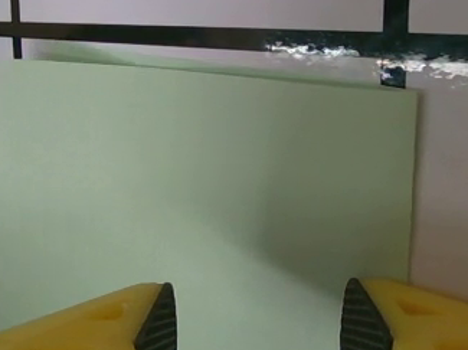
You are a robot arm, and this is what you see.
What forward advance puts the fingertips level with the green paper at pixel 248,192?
1.8cm
